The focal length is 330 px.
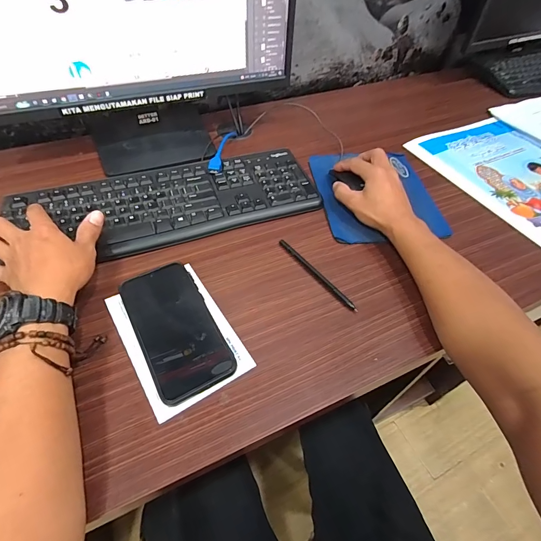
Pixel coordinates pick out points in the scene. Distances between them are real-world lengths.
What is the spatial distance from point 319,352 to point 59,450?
9.70 inches

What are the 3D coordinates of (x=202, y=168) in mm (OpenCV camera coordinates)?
(-107, -159, 523)

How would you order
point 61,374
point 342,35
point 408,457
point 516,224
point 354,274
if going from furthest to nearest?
point 408,457
point 342,35
point 516,224
point 354,274
point 61,374

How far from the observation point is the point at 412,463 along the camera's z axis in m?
0.99

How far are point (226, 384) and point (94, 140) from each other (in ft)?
1.65

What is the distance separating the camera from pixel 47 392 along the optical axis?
260 millimetres

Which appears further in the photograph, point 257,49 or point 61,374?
point 257,49

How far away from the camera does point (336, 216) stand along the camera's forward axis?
0.49 meters

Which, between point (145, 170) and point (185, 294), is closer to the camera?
point (185, 294)

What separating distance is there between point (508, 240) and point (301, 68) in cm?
54.5

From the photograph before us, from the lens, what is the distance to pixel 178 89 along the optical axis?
541 millimetres

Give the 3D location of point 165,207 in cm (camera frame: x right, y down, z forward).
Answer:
(-14.8, -8.9, 46.8)

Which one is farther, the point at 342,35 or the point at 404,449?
the point at 404,449

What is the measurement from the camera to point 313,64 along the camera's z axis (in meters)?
0.74

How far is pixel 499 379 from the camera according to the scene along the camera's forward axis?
12.10 inches

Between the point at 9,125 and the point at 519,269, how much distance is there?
0.84m

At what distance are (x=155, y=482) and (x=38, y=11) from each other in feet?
1.81

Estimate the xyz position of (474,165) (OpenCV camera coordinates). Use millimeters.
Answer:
(358, -184, 590)

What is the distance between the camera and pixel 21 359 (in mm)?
264

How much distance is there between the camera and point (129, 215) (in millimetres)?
454

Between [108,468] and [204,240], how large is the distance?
27.9cm

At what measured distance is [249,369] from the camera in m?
0.34

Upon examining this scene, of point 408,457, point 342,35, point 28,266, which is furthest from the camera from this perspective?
point 408,457
